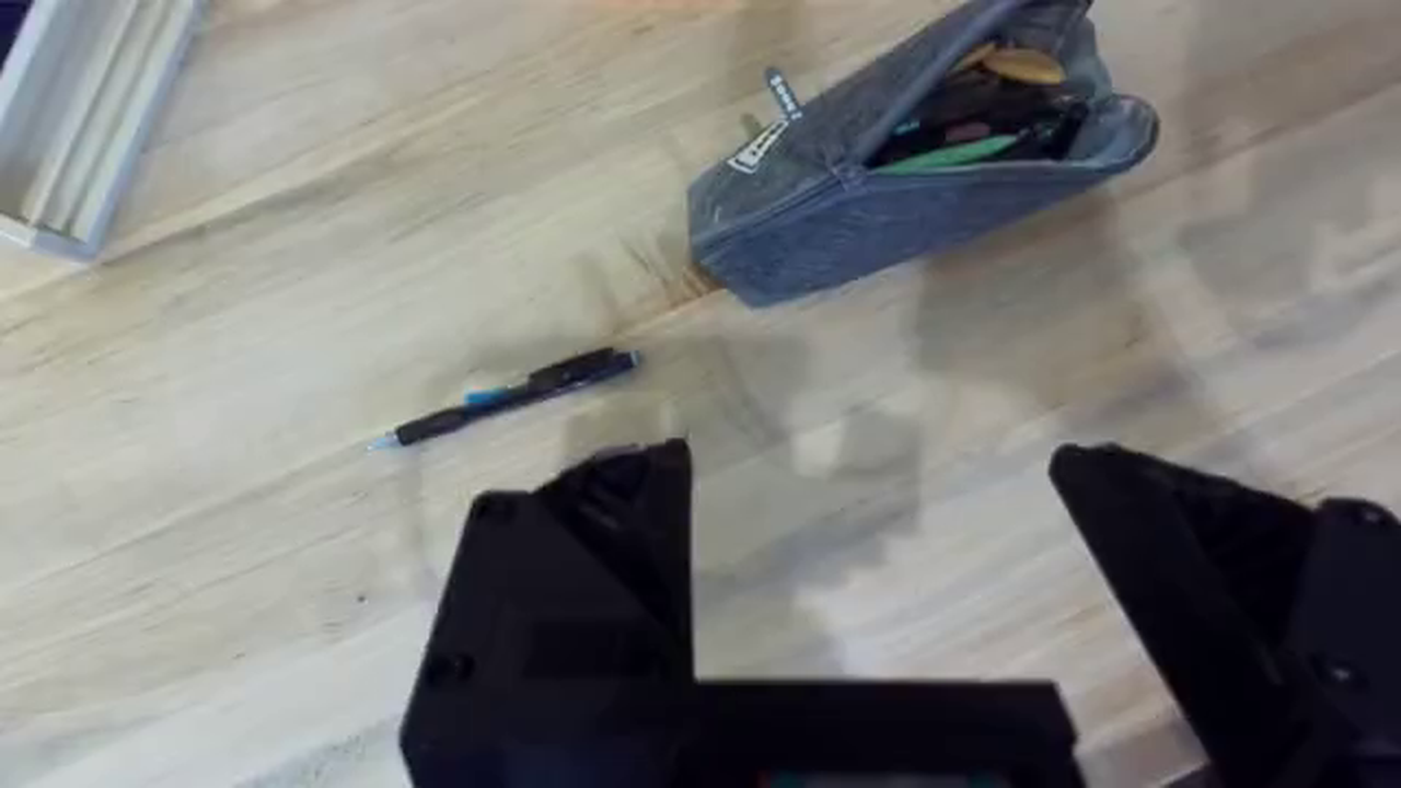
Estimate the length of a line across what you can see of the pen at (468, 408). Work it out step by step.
Actual size: about 14.5 cm
Endpoints: (375, 440), (637, 353)
Apparent size = sqrt((637 - 375)^2 + (440 - 353)^2) = 276 px
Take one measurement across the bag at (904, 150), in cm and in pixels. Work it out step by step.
Actual size: about 23.4 cm
Endpoints: (692, 245), (1102, 63)
Apparent size = sqrt((1102 - 692)^2 + (245 - 63)^2) = 449 px
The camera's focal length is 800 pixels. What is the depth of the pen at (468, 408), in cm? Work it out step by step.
Depth = focal length * actual size / apparent size = 800 * 14.5 / 276 = 42.0 cm
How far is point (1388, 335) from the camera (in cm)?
46.5
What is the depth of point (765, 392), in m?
0.436
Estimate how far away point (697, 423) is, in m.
0.433
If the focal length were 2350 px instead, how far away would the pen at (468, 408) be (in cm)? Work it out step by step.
Depth = focal length * actual size / apparent size = 2350 * 14.5 / 276 = 123.5 cm
